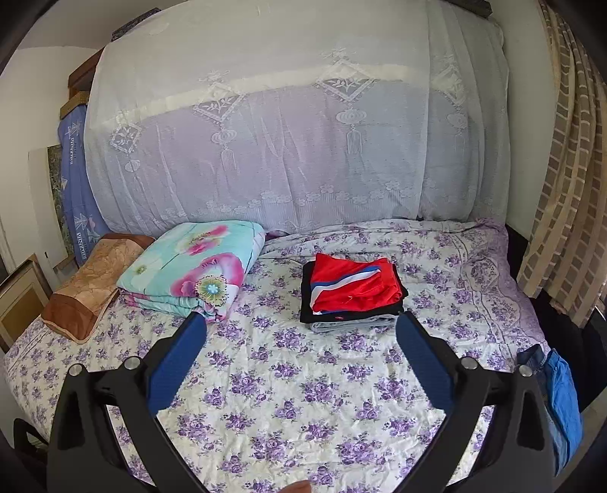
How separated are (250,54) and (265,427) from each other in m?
1.07

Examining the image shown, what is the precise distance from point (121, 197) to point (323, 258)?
3.167 feet

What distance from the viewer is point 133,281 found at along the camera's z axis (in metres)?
0.63

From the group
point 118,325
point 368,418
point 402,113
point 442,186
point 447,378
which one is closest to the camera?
point 447,378

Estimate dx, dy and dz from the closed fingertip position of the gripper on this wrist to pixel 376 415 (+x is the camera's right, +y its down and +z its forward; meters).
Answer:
(0.151, 0.296, 0.231)

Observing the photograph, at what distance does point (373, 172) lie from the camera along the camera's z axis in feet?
2.37

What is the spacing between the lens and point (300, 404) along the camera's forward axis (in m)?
0.40

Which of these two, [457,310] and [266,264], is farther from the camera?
[266,264]

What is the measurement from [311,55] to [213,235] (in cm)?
72.9

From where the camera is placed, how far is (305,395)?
421 millimetres

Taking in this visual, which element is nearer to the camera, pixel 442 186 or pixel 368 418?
pixel 368 418

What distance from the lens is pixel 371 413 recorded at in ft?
1.20

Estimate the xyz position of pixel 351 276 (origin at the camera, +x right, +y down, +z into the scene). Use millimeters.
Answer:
(130, 68, 588)

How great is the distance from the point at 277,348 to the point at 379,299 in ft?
0.91

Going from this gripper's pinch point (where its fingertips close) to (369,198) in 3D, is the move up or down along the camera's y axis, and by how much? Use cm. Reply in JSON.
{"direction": "up", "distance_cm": 20.9}

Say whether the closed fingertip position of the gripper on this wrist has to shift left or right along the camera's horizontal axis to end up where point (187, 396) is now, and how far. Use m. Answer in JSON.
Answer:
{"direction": "left", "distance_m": 0.244}

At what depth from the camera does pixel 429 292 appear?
2.172ft

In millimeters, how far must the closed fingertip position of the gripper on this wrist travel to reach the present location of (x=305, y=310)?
462

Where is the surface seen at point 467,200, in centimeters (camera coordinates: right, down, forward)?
(64.7, -19.0, 72.1)

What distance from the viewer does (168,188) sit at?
83.3cm

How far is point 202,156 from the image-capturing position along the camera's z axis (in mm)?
769

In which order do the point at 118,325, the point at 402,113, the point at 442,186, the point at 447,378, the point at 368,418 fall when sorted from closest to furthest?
the point at 447,378 < the point at 368,418 < the point at 118,325 < the point at 402,113 < the point at 442,186

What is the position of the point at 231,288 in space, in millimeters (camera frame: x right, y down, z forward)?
(-195, 108, 635)

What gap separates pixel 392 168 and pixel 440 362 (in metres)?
0.75

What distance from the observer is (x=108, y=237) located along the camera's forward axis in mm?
849

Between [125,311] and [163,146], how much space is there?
62.7 centimetres

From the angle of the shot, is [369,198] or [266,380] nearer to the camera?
[266,380]
